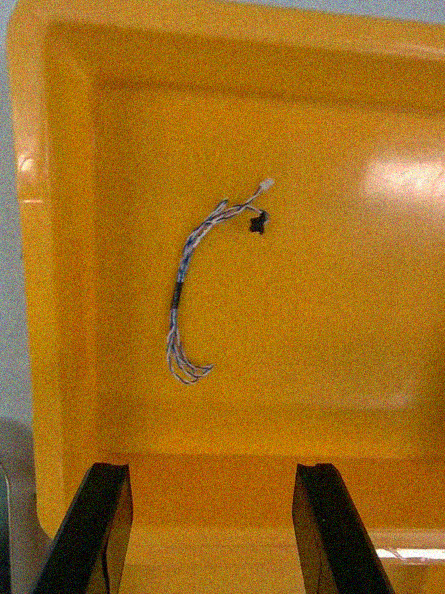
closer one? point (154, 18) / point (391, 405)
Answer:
point (154, 18)
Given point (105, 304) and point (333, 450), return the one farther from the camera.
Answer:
point (333, 450)
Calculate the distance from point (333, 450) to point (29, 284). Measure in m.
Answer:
0.261 meters
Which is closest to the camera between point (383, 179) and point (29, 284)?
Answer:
point (29, 284)
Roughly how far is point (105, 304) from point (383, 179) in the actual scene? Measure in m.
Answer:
0.211 meters
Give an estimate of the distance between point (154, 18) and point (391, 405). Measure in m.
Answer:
0.303 meters
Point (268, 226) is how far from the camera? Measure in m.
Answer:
0.252 meters
